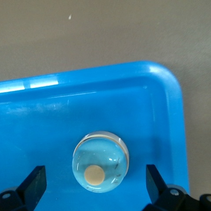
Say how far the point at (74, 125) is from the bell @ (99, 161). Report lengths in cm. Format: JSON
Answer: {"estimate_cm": 5.8}
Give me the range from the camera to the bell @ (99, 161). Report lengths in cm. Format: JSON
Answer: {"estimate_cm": 16.7}
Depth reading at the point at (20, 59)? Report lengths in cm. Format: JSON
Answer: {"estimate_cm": 20.6}
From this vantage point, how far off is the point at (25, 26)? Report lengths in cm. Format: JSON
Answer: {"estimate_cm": 20.1}
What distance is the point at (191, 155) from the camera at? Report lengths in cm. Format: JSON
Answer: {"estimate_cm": 19.2}
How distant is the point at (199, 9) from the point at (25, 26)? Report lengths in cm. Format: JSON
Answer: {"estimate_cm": 19.3}
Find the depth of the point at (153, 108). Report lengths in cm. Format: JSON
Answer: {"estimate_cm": 18.8}
